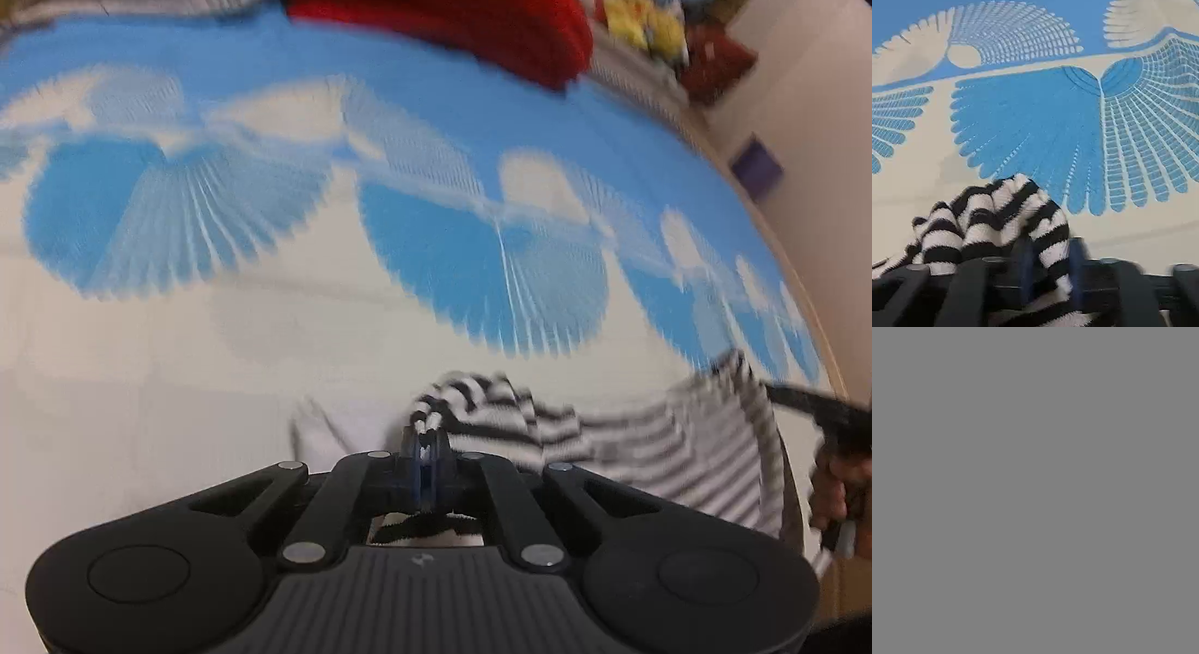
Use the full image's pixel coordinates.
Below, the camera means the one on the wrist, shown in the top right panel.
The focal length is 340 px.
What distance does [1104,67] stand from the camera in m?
0.294

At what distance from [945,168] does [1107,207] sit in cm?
12.6

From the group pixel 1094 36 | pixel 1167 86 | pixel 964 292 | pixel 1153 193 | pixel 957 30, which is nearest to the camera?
pixel 964 292

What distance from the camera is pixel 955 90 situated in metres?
0.313

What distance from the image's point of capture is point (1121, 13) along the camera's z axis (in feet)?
1.119

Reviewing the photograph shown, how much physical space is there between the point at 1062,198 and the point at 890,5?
0.449 metres

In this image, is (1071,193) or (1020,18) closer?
(1071,193)

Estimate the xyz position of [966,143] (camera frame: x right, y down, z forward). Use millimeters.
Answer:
(-55, -16, 271)

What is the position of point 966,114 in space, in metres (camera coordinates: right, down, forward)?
(-0.060, -0.042, 0.290)

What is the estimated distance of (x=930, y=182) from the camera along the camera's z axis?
0.254m

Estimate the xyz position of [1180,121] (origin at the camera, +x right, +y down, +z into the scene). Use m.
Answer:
(0.108, -0.032, 0.243)

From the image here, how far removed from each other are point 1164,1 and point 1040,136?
23.6 cm

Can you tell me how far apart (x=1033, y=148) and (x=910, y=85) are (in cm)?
16.5

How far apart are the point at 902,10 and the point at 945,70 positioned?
208 mm

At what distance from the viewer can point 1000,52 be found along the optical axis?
336 mm

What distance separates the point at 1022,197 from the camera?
0.511 feet

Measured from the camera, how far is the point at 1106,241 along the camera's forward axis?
200 mm

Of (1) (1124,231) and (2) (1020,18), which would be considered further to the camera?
(2) (1020,18)

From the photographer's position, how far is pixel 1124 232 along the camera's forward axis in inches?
7.92

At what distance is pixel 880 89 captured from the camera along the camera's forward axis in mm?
340

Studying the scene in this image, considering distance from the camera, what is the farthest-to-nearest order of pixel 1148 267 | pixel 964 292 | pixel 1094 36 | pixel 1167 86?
pixel 1094 36, pixel 1167 86, pixel 1148 267, pixel 964 292

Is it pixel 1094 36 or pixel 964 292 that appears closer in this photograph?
pixel 964 292

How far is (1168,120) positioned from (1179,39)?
0.112 m
